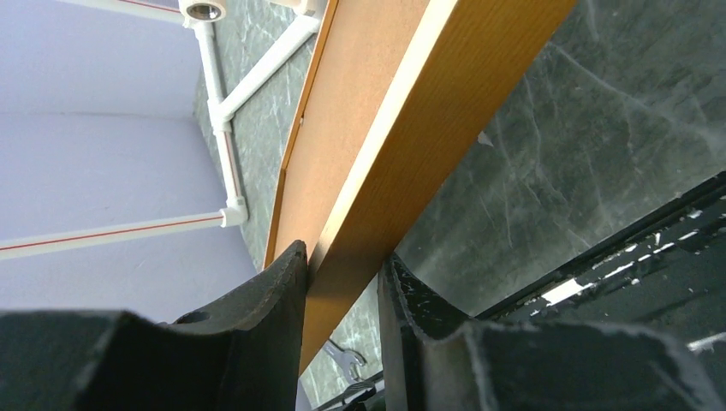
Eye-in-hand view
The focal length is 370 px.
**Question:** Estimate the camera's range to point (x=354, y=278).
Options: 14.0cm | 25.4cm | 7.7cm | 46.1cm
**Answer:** 14.0cm

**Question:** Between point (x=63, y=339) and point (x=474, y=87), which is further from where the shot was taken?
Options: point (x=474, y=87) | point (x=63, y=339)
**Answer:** point (x=474, y=87)

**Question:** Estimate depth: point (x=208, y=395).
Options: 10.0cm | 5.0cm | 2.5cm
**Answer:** 5.0cm

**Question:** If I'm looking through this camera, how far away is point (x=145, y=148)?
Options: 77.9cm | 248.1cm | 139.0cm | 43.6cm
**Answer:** 77.9cm

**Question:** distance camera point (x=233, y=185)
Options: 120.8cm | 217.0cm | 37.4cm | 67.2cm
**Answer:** 67.2cm

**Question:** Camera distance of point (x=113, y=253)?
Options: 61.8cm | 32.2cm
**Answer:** 61.8cm

